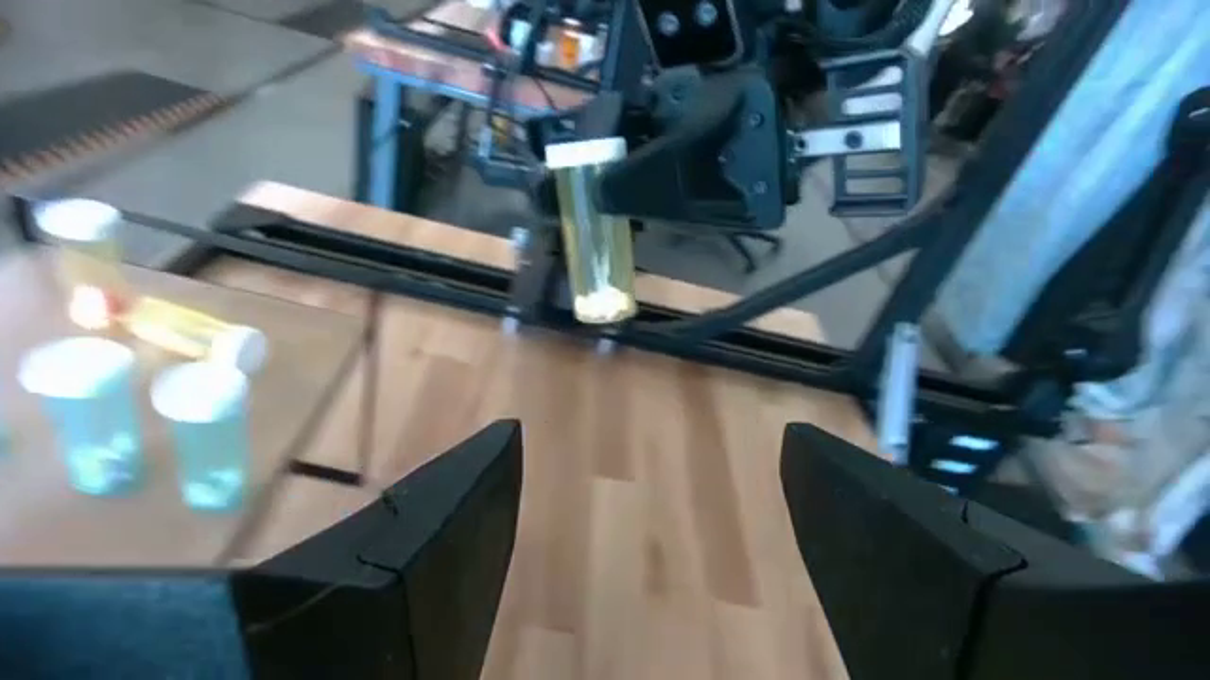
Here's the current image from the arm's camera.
If I'm looking through this camera, how far away is the bottle seen at <165, 323>? [cm] A rough figure will do.
=> 33 cm
